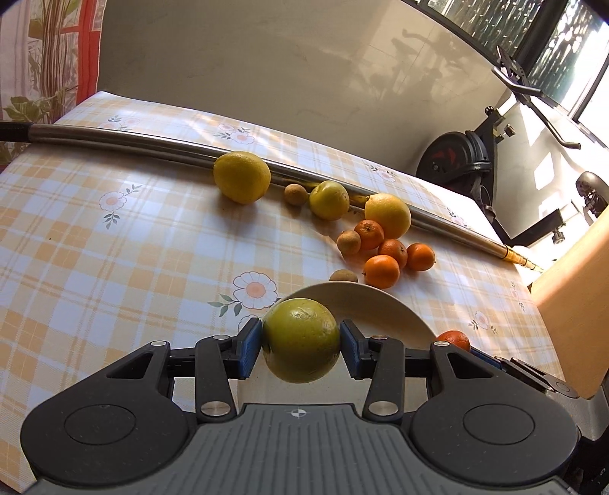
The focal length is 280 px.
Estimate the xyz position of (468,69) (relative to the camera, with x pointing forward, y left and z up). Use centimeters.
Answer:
(108.9, -91.3, 101.9)

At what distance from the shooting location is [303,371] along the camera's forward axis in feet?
0.402

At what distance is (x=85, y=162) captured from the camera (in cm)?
25.6

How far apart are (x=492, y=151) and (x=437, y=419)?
4.170 feet

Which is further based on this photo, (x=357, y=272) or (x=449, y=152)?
(x=449, y=152)

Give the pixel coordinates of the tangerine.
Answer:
[455,339]

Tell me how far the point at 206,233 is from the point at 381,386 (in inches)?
9.15

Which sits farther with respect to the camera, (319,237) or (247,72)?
(247,72)

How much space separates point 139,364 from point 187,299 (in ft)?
0.453

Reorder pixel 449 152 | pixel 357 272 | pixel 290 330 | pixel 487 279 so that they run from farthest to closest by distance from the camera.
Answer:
1. pixel 449 152
2. pixel 487 279
3. pixel 357 272
4. pixel 290 330

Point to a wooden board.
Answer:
(571, 305)

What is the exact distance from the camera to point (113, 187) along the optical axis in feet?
0.828

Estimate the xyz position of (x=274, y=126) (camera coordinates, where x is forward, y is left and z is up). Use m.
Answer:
(1.388, 0.144, 0.684)

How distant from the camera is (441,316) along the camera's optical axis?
31.1 centimetres

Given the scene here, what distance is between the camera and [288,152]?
0.421m

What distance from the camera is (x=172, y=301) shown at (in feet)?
0.677

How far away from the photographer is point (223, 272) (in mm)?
243

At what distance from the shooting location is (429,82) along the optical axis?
1.183 metres

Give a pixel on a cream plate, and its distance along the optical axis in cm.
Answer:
[381, 305], 25.7 cm

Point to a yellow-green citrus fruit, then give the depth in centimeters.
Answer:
[301,339], 12.1 centimeters

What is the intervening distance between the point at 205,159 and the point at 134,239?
0.450ft
